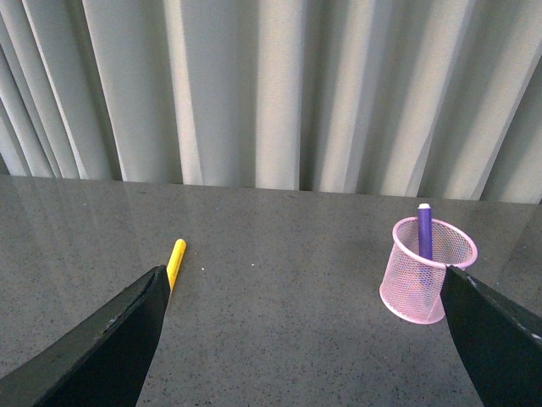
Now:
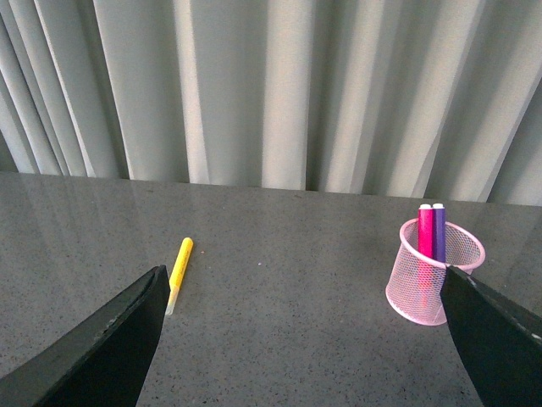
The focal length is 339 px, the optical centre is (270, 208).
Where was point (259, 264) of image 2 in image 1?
[252, 265]
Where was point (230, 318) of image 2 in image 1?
[223, 319]
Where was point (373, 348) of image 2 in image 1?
[365, 348]
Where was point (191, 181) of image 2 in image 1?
[185, 182]
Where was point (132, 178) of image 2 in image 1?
[125, 180]
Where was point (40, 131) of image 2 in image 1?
[31, 133]
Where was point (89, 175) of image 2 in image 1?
[81, 177]
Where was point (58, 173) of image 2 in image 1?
[50, 175]
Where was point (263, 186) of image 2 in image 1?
[257, 186]
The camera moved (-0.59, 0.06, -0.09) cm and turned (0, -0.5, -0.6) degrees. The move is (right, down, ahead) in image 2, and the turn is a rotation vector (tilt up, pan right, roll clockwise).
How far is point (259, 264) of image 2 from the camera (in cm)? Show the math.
Match in image 1: (252, 265)
Lens distortion: small
Corrected for the turn = (252, 265) rotated by (0, 0.5, 0.6) degrees = (254, 265)
Disparity in x = 254 − 259 = -5 px, too small to triangulate
Estimated depth ≈ 47.9 cm
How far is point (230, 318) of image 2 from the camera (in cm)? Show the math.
Match in image 1: (223, 319)
Lens distortion: small
Corrected for the turn = (223, 319) rotated by (0, 0.5, 0.6) degrees = (225, 318)
Disparity in x = 225 − 230 = -5 px, too small to triangulate
Estimated depth ≈ 39.4 cm
